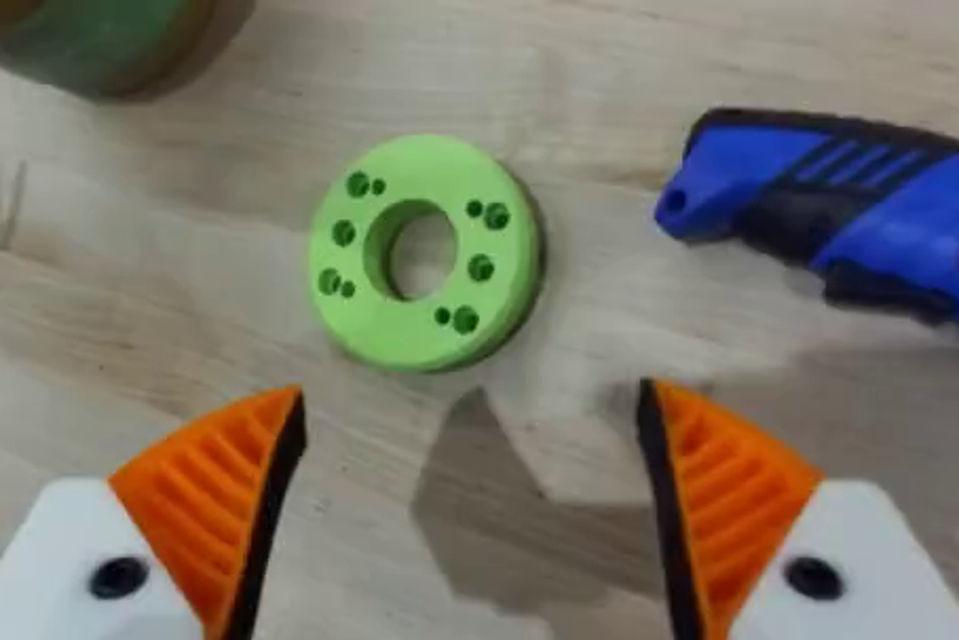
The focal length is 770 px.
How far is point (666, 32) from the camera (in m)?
0.278
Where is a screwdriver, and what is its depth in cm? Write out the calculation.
Location: (913, 216)
Opposite edges: (880, 308), (925, 132)
Size in the image = sqrt((925 - 880)^2 + (308 - 132)^2) = 182 px
Real size ≈ 5.2 cm
Distance = focal length * real size / size in the image = 770 * 5.2 / 182 = 22.0 cm
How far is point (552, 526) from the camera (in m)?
0.279
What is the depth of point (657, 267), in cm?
27.2
